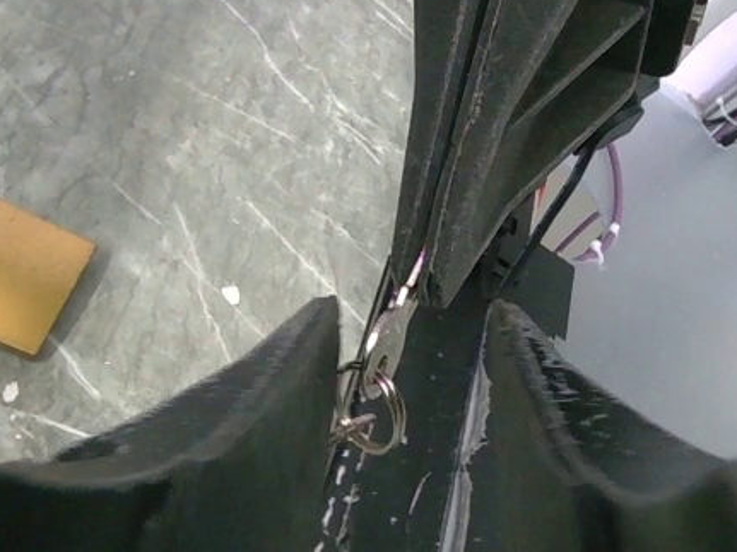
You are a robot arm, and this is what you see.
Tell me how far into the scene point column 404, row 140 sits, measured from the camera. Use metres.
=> around 0.496 metres
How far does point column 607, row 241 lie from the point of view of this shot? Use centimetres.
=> around 53.8 centimetres
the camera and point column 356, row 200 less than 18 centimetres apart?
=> no
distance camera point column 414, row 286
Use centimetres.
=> around 15.1 centimetres
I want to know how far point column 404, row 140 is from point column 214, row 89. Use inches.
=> around 5.1 inches
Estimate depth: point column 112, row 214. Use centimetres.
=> around 36.8 centimetres
